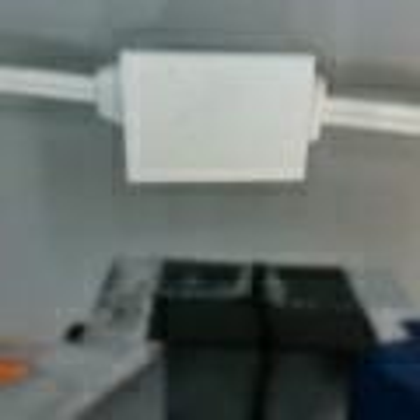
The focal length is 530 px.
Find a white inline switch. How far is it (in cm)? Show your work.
Position in the image: (218, 117)
Endpoints: (218, 54), (218, 180)
Apparent span = 180 - 54 = 126 px
Physical span: about 2.9 cm
Distance = focal length * physical span / apparent span = 530 * 2.9 / 126 = 12.2 cm
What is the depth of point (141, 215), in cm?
16.7
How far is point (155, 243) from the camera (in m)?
0.17
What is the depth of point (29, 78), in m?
0.14
